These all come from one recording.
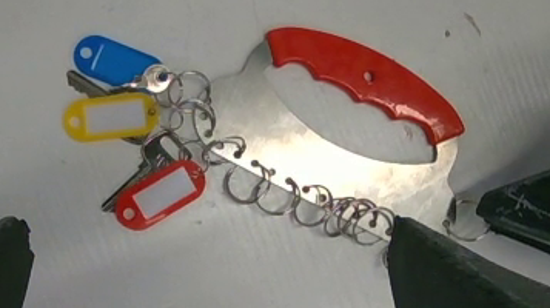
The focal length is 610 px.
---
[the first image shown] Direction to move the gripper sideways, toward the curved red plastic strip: right.
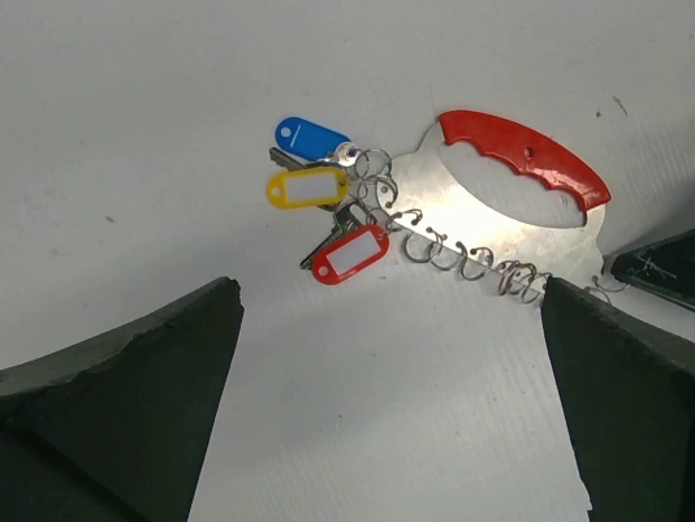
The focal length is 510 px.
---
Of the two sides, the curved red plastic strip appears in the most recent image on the right.
